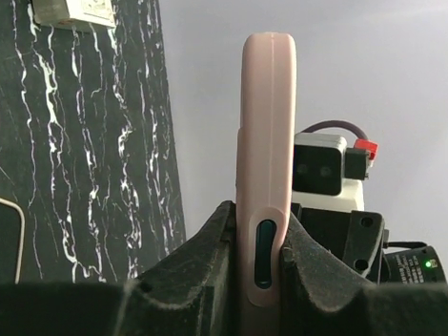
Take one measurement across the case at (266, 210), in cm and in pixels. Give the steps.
Real size ≈ 1.3 cm
Edge pixels: (236, 209), (289, 212)
Apparent size = sqrt((289 - 236)^2 + (212 - 209)^2) = 53 px
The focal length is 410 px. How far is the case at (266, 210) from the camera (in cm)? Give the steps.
Distance = focal length * real size / apparent size = 410 * 1.3 / 53 = 10.1 cm
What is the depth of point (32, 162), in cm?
34.5
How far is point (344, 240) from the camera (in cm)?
28.2
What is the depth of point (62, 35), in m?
0.421
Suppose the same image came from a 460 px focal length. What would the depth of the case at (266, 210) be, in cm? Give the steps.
Distance = focal length * real size / apparent size = 460 * 1.3 / 53 = 11.3 cm
